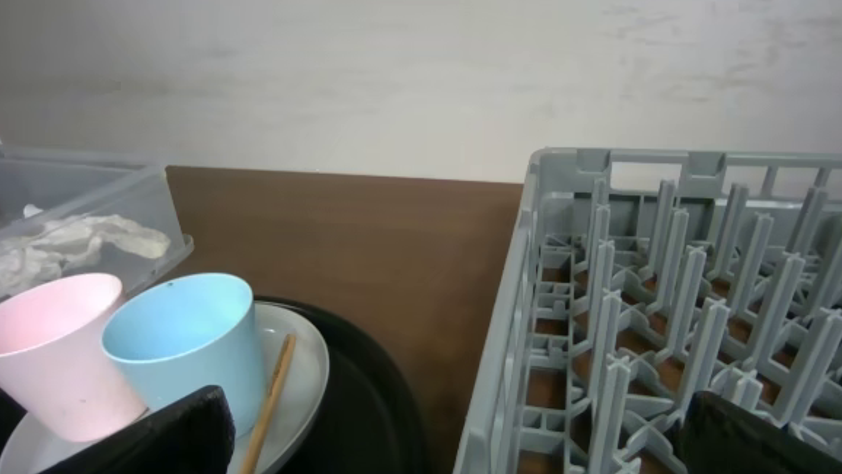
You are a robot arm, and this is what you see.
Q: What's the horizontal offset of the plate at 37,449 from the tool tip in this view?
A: Left: 247 millimetres
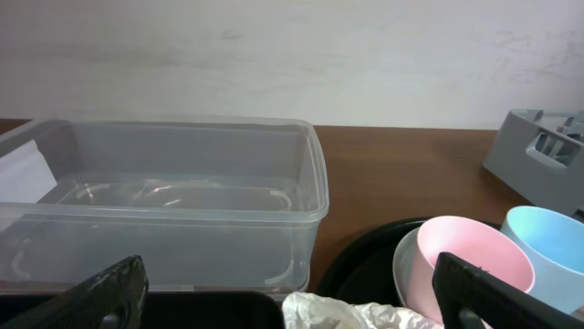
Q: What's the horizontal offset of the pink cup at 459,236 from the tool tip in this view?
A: Right: 138 millimetres
